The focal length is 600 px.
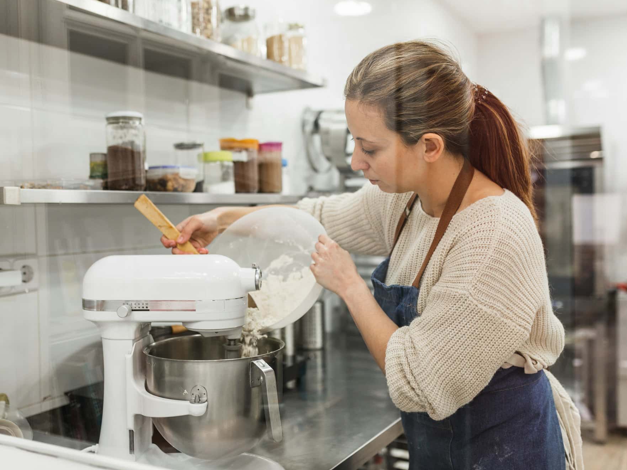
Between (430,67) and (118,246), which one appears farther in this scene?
(118,246)

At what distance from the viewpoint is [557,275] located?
37.6 inches

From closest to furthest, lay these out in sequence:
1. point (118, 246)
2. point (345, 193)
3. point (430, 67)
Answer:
point (430, 67)
point (118, 246)
point (345, 193)

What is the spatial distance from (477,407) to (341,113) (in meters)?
0.56

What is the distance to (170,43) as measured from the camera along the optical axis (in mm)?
1357

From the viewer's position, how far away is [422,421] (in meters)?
1.13

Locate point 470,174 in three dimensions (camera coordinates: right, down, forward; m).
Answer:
(0.26, -0.10, 1.01)

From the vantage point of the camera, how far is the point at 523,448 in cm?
106

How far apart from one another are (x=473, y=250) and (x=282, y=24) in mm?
898

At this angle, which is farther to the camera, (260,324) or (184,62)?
(184,62)

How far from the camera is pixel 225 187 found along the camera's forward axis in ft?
4.51

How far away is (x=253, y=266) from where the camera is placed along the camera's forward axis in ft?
3.23

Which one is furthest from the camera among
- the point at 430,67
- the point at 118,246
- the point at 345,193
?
the point at 345,193

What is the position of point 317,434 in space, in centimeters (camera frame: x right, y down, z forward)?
(1, 35, 106)

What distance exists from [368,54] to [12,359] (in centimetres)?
83

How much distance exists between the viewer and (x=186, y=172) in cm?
135

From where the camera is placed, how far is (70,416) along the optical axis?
3.43 ft

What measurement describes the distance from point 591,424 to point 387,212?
519mm

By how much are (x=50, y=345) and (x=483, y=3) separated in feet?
3.05

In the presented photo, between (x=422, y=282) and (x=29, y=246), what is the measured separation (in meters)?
0.73

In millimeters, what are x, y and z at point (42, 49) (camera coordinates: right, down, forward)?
(-510, -349, 1123)

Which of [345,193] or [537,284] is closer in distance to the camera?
[537,284]

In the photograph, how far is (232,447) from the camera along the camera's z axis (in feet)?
3.04
